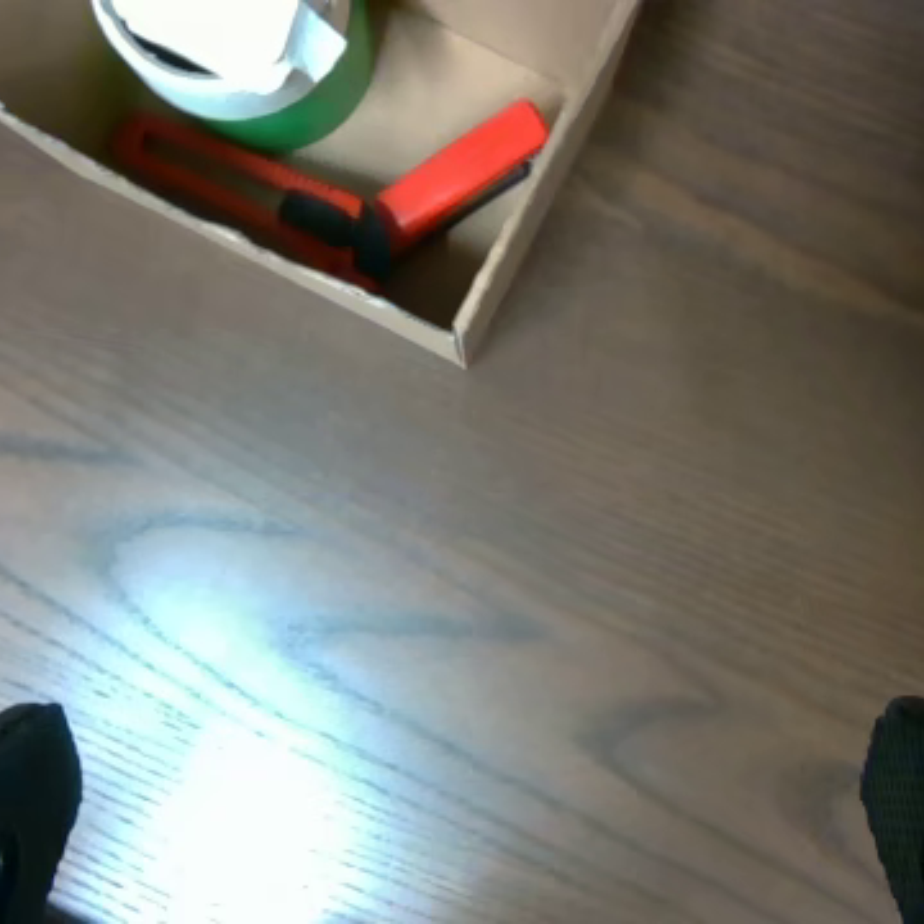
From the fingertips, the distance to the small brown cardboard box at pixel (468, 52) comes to 342 millimetres.
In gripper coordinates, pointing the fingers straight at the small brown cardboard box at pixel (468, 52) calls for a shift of 1 millimetre left and 82 millimetres up.
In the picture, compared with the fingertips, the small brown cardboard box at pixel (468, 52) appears higher.
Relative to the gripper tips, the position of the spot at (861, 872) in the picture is lower.
